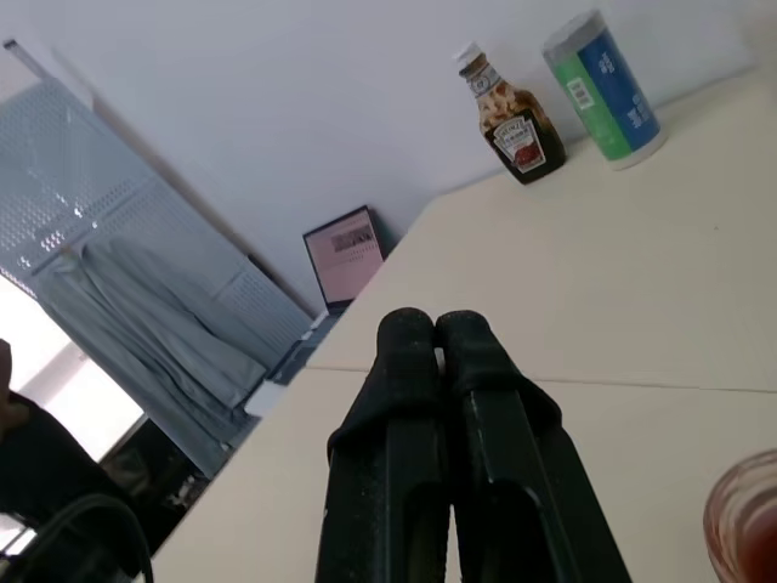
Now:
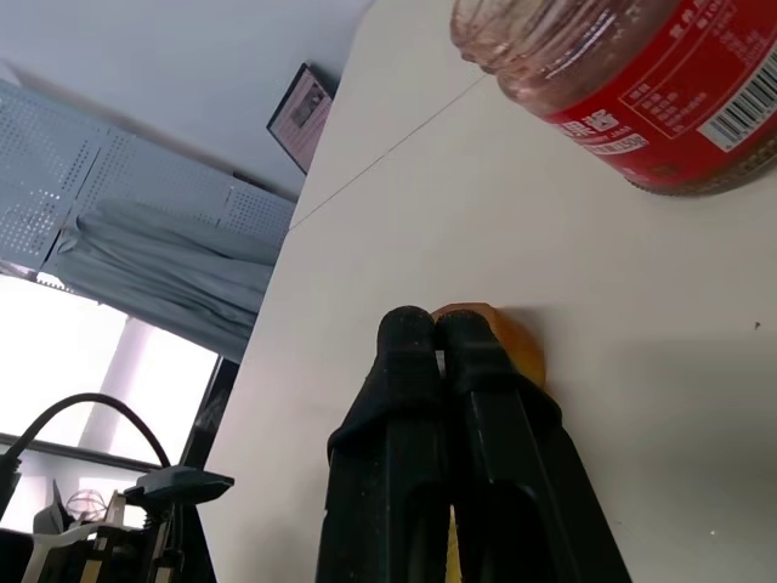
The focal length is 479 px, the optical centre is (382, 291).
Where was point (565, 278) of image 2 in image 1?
out of view
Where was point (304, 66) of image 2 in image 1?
[364, 207]
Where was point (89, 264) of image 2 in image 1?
[74, 292]
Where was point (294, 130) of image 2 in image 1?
[329, 250]
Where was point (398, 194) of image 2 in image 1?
hidden
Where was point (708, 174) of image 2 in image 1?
out of view
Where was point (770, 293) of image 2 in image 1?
out of view
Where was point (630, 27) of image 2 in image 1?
out of view
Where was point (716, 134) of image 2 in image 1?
out of view
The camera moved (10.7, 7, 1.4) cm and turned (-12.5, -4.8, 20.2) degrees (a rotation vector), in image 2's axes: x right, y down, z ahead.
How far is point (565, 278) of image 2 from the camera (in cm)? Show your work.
Match in image 1: out of view, so can't triangulate
Depth ≈ 17.9 cm
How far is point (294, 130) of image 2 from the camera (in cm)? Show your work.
Match in image 1: (329, 250)
Lens distortion: small
Without the rotation = (329, 250) rotated by (12.5, 4.8, -20.2) degrees = (337, 159)
Parallax in x = 337 - 294 = 43 px
Pixels from centre = 337 - 382 = -45 px
Depth = (focal length · move right - pixels from centre · move ahead) / parallax = (479 · 10.7 - (-45) · 1.4) / 43 = (5125.3 - (-63)) / 43 = 5188.3 / 43 = 120.7 cm
